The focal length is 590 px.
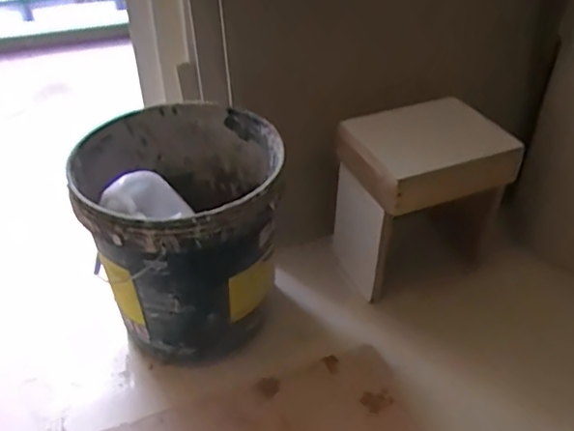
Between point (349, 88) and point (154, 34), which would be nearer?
point (349, 88)

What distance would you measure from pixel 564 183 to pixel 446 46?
1.287 ft

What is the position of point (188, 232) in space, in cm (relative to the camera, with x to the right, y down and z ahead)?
(-12.3, 2.1, 73.8)

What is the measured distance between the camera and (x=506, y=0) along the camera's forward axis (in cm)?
101.9

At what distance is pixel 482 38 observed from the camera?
1.054 metres

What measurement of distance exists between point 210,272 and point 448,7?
59.4 cm

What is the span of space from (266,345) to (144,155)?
0.379m

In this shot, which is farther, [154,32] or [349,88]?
[154,32]

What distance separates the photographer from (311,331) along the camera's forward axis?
0.955 m

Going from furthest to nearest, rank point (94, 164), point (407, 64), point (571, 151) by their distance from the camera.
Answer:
point (571, 151) > point (407, 64) > point (94, 164)

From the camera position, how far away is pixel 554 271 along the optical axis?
1198 mm

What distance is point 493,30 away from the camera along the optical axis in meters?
1.050

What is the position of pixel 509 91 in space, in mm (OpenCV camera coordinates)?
(433, -242, 1141)

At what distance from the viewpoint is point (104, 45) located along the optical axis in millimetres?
2255

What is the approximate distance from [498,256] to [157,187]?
0.690 meters

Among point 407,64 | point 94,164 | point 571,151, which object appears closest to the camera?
point 94,164

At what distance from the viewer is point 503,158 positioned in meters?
0.954

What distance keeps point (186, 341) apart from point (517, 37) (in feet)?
2.617

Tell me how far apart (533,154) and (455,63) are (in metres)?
0.261

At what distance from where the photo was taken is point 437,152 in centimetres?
96.1

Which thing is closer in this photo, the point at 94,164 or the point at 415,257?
the point at 94,164

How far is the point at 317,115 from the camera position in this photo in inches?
39.02

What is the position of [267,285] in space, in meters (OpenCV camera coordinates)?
(-0.031, 0.110, 0.917)
